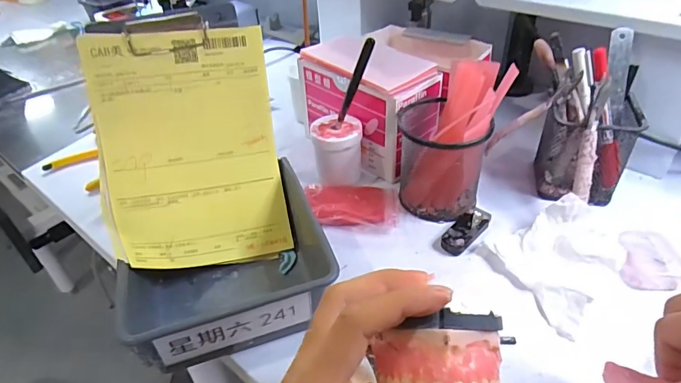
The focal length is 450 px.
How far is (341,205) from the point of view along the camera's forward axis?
0.46 m

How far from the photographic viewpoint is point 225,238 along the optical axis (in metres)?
0.41

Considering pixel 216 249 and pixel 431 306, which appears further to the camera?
pixel 216 249

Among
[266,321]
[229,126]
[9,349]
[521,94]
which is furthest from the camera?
[9,349]

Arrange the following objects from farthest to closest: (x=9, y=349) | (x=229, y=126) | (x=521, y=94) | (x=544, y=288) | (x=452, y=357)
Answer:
(x=9, y=349) > (x=521, y=94) > (x=229, y=126) > (x=544, y=288) > (x=452, y=357)

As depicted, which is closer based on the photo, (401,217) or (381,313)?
(381,313)

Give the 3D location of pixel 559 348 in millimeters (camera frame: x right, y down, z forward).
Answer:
(167, 120, 343)

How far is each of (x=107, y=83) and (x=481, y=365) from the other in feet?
1.18

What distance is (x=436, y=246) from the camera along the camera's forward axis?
16.97 inches

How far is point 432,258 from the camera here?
421 mm

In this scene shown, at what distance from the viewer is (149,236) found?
383 millimetres

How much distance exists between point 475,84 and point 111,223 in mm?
344

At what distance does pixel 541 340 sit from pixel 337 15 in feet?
1.87

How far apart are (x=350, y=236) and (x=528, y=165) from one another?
0.770ft

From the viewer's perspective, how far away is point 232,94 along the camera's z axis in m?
0.42

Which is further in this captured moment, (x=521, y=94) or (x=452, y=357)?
(x=521, y=94)

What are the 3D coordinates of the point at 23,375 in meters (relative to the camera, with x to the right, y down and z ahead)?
(-0.913, 0.531, 1.297)

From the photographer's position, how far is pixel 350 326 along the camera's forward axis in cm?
19.5

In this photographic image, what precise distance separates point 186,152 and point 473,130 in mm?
262

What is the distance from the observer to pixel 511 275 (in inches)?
15.65

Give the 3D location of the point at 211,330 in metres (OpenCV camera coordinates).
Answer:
(-0.092, 0.099, 0.321)

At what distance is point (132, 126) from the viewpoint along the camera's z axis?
0.39 m

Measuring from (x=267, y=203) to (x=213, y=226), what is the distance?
0.05 m
